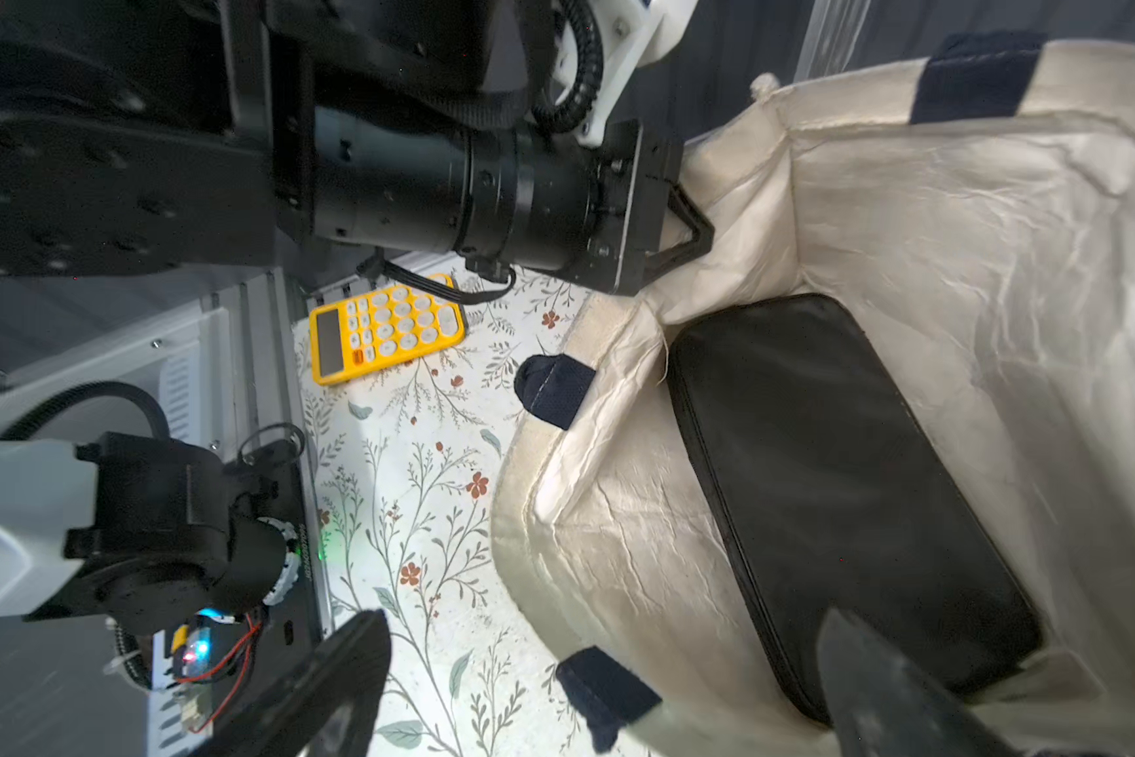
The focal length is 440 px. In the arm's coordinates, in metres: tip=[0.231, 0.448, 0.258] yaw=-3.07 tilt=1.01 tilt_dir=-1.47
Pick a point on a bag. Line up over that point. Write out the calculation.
Bag: at (1028, 238)
Spot straight below the gripper: (626, 659)
Gap right in the image: about 0.229 m
Gap up in the image: about 0.190 m
Image right, in the arm's axes = (cos(yaw), sin(yaw)) = (cos(-3.07), sin(-3.07)) = (-0.997, -0.072)
Image up, in the arm's axes = (-sin(yaw), cos(yaw)) = (0.072, -0.997)
Move = gap right * image right + gap up * image up = 0.229 * (-0.997, -0.072) + 0.190 * (0.072, -0.997) = (-0.215, -0.206) m
New position = tip + move = (0.231, 0.448) + (-0.215, -0.206) = (0.016, 0.242) m
Distance to move = sqrt((-0.215)^2 + (-0.206)^2) = 0.298 m
Lined up already (within 0.02 m)? 0.298 >= 0.02, so no
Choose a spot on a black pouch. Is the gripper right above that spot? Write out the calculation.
Black pouch: at (849, 525)
Spot straight below the gripper: (626, 659)
Gap right in the image: about 0.158 m
Gap up in the image: about 0.080 m
Image right, in the arm's axes = (cos(yaw), sin(yaw)) = (cos(-3.07), sin(-3.07)) = (-0.997, -0.072)
Image up, in the arm's axes = (-sin(yaw), cos(yaw)) = (0.072, -0.997)
Move = gap right * image right + gap up * image up = 0.158 * (-0.997, -0.072) + 0.080 * (0.072, -0.997) = (-0.152, -0.091) m
New position = tip + move = (0.231, 0.448) + (-0.152, -0.091) = (0.079, 0.357) m
Distance to move = sqrt((-0.152)^2 + (-0.091)^2) = 0.177 m
Lined up (within 0.02 m)? 0.177 >= 0.02, so no
